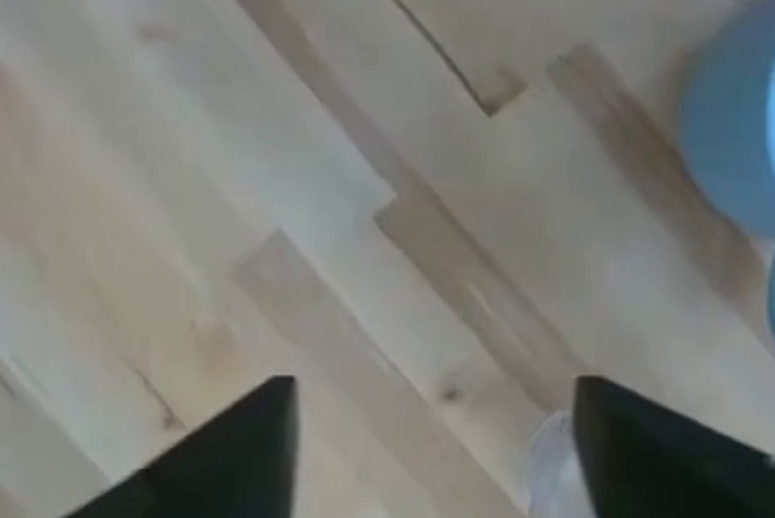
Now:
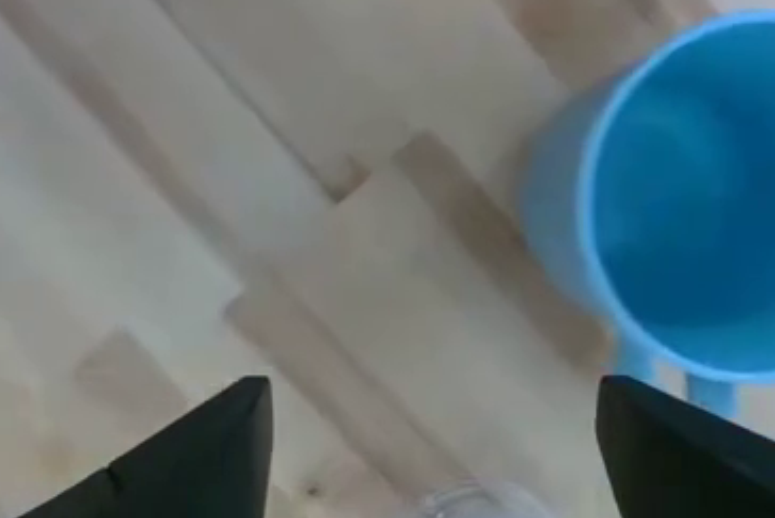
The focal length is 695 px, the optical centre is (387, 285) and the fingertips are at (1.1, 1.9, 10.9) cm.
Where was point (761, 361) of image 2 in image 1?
out of view
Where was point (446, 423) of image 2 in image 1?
[584, 336]
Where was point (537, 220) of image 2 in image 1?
[700, 132]
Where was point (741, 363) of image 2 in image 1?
out of view
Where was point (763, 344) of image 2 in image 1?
out of view
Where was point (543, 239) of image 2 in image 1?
[705, 151]
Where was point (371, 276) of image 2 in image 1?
[519, 188]
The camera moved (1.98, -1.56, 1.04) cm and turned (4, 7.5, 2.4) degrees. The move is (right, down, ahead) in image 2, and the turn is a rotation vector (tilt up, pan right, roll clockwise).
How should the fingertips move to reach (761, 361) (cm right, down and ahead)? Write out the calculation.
In image 1: out of view, so can't triangulate
Depth by eye ~ 17.2 cm
Right of the camera = (x - centre x) * depth / focal length = (761 - 387) * 17.2 / 695 = 9.3 cm
Down from the camera = (y - centre y) * depth / focal length = (361 - 285) * 17.2 / 695 = 1.9 cm
From the fingertips = (right, down, depth) - fingertips = (9.3, 1.9, 17.2) - (1.1, 1.9, 10.9) = (8.2, 0.0, 6.3) cm
Is that point where the fingertips would close? no
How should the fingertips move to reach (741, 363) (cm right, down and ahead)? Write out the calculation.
In image 1: out of view, so can't triangulate
Depth by eye ~ 17.1 cm
Right of the camera = (x - centre x) * depth / focal length = (741 - 387) * 17.1 / 695 = 8.7 cm
Down from the camera = (y - centre y) * depth / focal length = (363 - 285) * 17.1 / 695 = 1.9 cm
From the fingertips = (right, down, depth) - fingertips = (8.7, 1.9, 17.1) - (1.1, 1.9, 10.9) = (7.6, 0.0, 6.2) cm
Is that point where the fingertips would close? no
